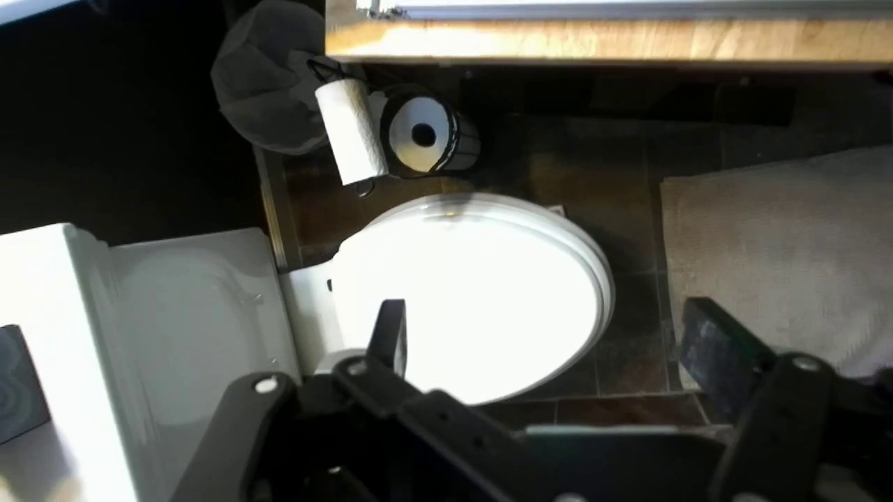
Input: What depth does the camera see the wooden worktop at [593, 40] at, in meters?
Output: 0.431 m.
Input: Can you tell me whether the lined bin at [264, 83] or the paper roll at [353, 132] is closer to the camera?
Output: The paper roll.
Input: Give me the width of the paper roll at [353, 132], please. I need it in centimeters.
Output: 5.7 cm.
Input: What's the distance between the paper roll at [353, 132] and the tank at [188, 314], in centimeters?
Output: 35.6 cm.
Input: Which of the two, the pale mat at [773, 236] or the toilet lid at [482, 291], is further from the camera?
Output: The pale mat.
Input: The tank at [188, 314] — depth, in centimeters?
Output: 71.3 cm.
